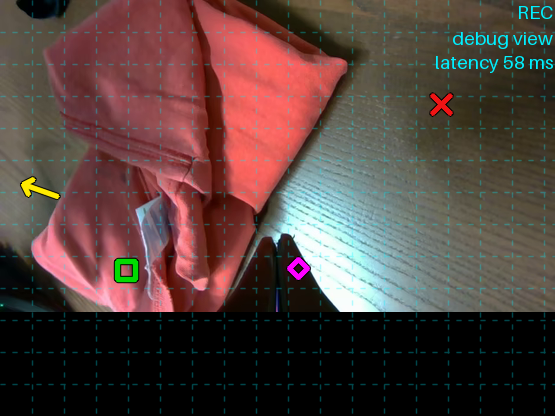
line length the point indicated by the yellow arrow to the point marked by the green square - 28 cm
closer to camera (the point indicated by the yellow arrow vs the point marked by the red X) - The point marked by the red X
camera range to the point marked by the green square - 21 cm
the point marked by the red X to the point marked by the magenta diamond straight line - 13 cm
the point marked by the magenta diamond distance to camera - 7 cm
